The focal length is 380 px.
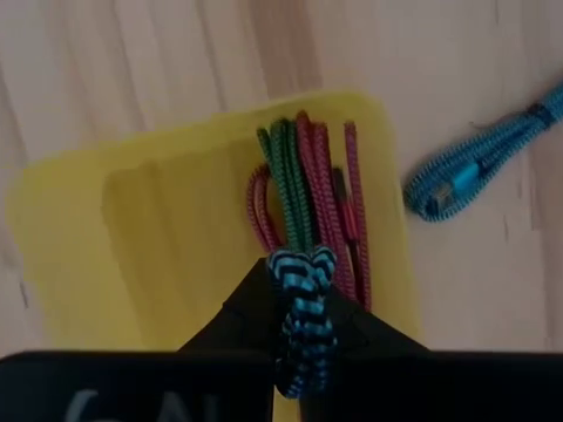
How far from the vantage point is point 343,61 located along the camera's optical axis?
0.614 feet

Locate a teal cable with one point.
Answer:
[298, 315]

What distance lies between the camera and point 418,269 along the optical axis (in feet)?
0.695

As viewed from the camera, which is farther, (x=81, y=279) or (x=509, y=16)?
(x=509, y=16)

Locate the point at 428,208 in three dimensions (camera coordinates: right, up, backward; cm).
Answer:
(7.4, 0.1, -19.9)

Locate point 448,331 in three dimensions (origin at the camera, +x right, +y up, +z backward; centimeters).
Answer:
(9.4, -6.8, -22.2)

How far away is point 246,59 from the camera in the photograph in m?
0.177

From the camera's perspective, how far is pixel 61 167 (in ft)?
0.540

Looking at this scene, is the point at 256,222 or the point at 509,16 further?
the point at 509,16

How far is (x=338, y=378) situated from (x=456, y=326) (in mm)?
188

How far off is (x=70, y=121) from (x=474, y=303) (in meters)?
0.231

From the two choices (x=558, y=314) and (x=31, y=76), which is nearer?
(x=31, y=76)

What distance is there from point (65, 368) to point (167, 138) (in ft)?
0.502

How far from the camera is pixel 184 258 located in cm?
18.2

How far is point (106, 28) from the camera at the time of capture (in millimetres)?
162

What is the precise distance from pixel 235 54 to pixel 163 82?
0.036 metres

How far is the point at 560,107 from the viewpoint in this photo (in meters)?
0.206

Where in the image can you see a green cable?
[286,185]

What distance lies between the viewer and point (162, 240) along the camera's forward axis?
179 mm
